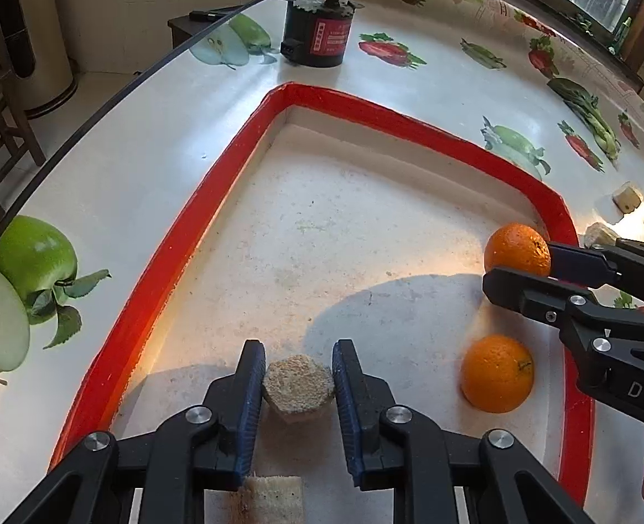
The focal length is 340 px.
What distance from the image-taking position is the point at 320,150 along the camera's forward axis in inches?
7.93

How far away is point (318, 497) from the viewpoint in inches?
4.23

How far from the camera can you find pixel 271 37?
0.883 feet

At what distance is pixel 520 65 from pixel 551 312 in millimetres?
525

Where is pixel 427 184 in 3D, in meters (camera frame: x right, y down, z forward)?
(0.067, -0.049, 0.205)

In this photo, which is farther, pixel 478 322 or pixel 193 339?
pixel 478 322

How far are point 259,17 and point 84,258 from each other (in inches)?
10.84

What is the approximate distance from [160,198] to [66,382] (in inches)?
4.07

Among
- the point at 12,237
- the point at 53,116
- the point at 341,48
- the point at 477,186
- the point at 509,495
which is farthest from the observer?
the point at 53,116

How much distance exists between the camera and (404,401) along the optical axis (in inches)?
5.26

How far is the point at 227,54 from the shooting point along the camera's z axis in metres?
0.232

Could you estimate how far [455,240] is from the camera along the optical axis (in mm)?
186

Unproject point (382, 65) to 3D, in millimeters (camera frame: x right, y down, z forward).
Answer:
(63, -193, 293)

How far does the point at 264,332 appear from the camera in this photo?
5.44 inches

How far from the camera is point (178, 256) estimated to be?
127mm

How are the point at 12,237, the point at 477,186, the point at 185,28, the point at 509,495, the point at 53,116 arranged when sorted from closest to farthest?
the point at 509,495 < the point at 12,237 < the point at 477,186 < the point at 185,28 < the point at 53,116

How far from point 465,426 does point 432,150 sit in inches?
6.32

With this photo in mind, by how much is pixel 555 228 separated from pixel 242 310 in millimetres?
207

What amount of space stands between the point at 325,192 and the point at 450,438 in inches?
5.55

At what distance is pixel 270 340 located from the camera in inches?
5.37

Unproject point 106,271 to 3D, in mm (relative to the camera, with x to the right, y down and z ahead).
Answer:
(-100, 5, 136)

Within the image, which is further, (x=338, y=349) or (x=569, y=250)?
(x=569, y=250)

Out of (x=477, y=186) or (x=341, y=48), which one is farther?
(x=341, y=48)
